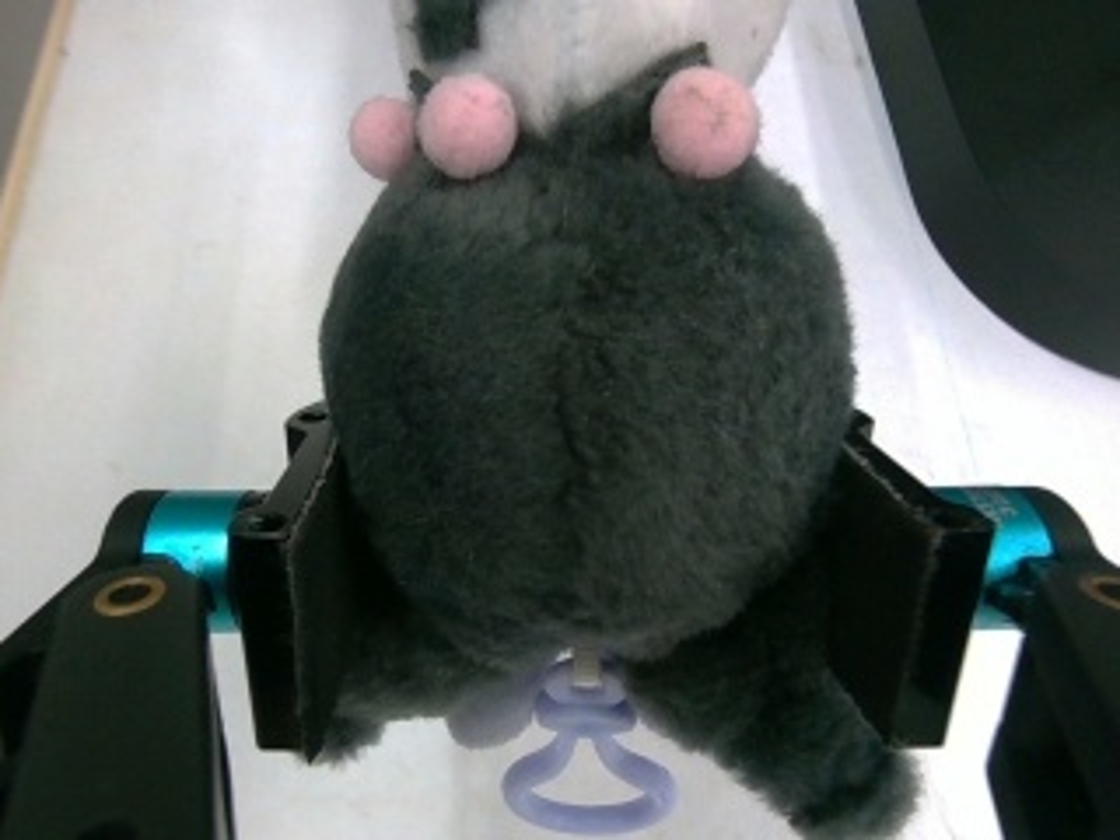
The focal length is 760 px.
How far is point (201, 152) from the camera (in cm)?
25.5
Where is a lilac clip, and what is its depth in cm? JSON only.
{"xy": [586, 708], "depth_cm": 9.4}
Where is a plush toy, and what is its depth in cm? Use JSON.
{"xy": [586, 334], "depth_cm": 7.3}
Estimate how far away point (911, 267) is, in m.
0.253
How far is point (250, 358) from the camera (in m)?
0.227
